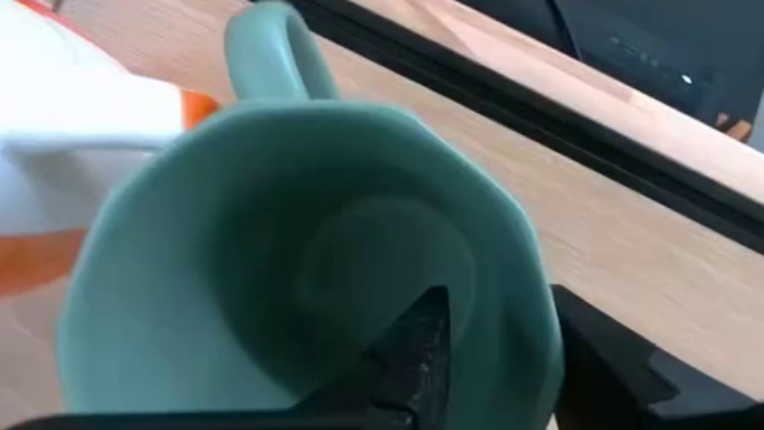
[request] Calculate the end-effector-frame translation, excluding approach, that aligns the gripper with the orange mug located at (38,126). Reply in plain English.
[reply] The offset is 9.2 cm to the left and 3.9 cm up.
[request] how far is the teal-green mug located at (302,283) off the gripper centerline, left or right? Reply in plain English.
[reply] 5.5 cm to the left.
[request] How far must you still advance to be level with the teal-green mug located at (302,283)? Reply in plain English.
[reply] 3.8 cm along the approach axis.
